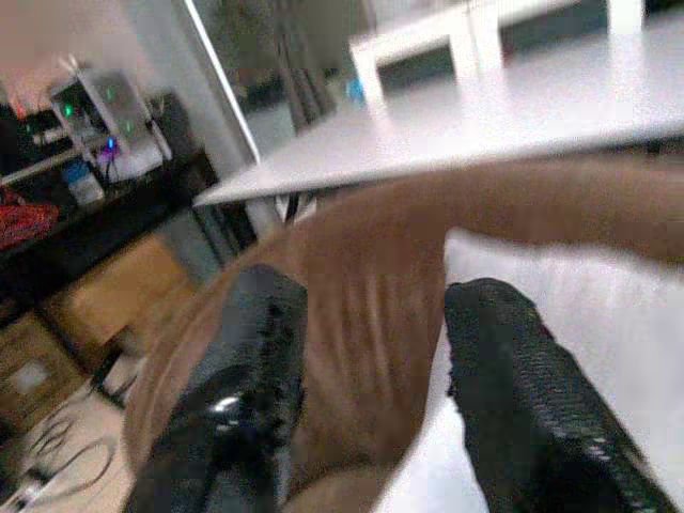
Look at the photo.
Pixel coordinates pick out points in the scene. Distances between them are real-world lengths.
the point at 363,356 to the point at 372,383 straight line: 4 centimetres
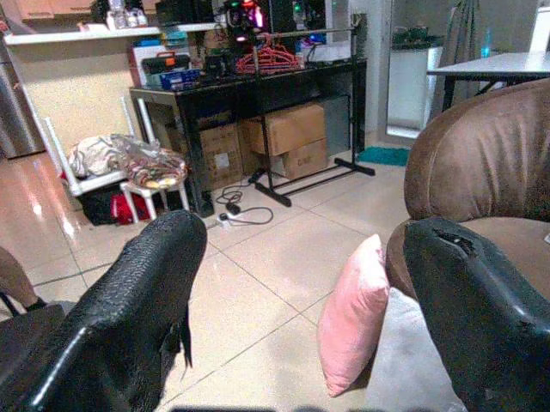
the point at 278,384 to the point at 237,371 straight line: 14 centimetres
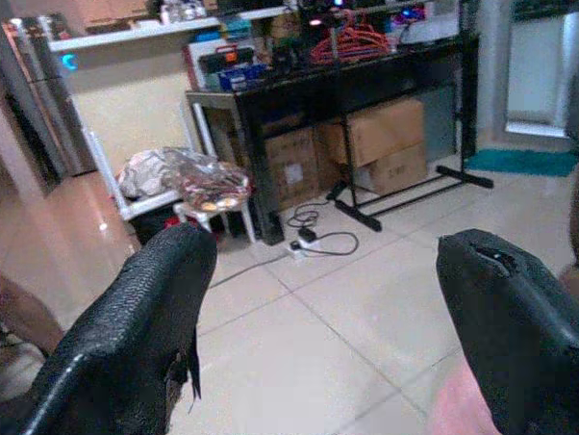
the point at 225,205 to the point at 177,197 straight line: 36 centimetres
